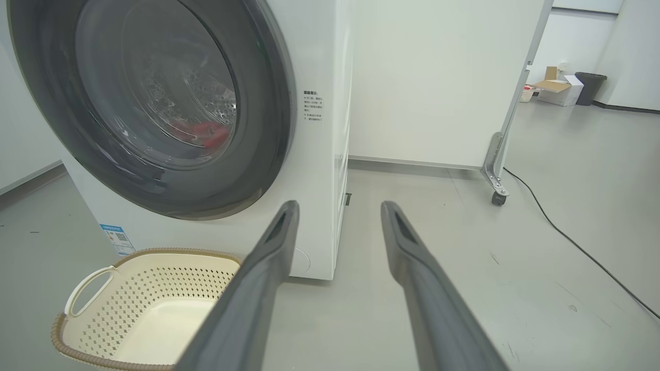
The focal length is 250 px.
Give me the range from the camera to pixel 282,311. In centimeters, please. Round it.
Close to 53 centimeters.
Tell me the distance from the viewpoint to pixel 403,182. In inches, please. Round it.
It's roughly 40 inches from the lens.
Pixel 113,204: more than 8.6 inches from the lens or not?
Yep
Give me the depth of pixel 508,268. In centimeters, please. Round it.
65 centimeters.
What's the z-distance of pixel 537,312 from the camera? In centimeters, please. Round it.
Looks like 54 centimeters.
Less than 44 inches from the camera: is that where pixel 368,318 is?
Yep
